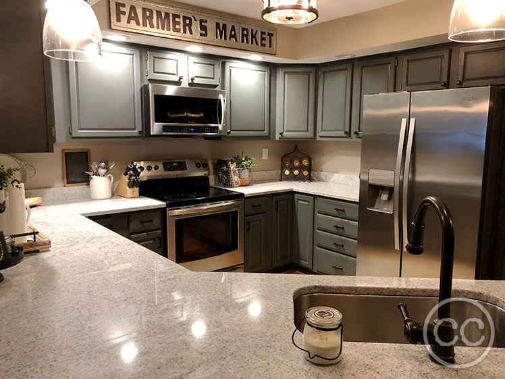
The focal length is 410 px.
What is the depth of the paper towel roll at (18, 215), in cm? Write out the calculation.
Edge pixels: (16, 179), (21, 243)
Physical size ≈ 30.3 cm
Size in the image = √((21 − 16)² + (243 − 179)²) = 64 px
Depth = focal length × physical size ÷ size in the image = 410 × 30.3 ÷ 64 = 194.1 cm
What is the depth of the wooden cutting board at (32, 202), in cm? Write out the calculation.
Edge pixels: (25, 202), (42, 201)
Physical size ≈ 12.2 cm
Size in the image = √((42 − 25)² + (202 − 201)²) = 17 px
Depth = focal length × physical size ÷ size in the image = 410 × 12.2 ÷ 17 = 294.2 cm
